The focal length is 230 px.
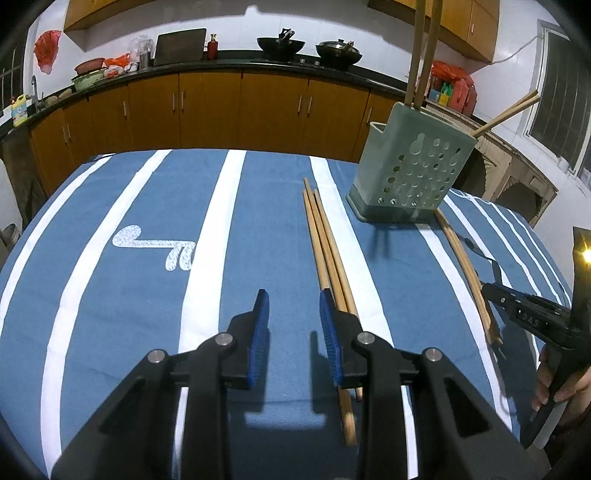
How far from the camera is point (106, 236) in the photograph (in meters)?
0.182

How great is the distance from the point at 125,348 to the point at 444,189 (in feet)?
1.252

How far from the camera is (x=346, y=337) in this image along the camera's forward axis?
8.1 centimetres

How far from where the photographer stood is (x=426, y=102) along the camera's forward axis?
111.6cm

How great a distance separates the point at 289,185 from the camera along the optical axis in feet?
0.972

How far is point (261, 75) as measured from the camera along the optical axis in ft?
3.374

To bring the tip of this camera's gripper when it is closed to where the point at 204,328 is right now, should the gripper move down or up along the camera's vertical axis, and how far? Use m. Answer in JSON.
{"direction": "down", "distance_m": 0.028}

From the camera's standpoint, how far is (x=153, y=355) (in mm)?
63

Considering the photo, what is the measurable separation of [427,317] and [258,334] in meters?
0.173

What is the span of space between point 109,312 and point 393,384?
0.197 meters

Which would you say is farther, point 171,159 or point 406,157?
point 171,159

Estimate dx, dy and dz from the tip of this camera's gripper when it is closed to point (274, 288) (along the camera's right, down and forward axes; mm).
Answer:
(-16, 4, 51)

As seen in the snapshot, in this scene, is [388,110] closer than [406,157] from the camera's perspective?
No

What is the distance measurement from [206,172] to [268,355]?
0.251 metres

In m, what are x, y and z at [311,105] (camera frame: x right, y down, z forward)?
(0.097, -0.814, 1.191)

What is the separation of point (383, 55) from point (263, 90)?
1.193 metres

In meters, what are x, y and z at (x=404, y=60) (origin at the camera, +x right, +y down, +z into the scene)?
(0.965, -1.591, 1.341)

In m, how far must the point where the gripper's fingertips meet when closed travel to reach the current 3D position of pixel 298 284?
0.058

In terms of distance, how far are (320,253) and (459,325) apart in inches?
6.55

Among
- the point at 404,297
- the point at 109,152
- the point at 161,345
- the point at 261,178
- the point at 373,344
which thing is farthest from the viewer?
the point at 109,152

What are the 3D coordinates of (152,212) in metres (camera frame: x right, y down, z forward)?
(-0.162, -0.032, 0.220)

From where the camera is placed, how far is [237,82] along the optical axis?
1.038m

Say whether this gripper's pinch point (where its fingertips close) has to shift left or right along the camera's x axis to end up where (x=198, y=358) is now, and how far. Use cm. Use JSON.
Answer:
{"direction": "left", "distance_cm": 3.3}

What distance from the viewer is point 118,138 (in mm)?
1118

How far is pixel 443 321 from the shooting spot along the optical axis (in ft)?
0.582

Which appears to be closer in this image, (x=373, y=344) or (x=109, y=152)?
(x=373, y=344)

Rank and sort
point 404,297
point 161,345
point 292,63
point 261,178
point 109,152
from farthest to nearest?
point 109,152 > point 292,63 > point 261,178 > point 404,297 > point 161,345
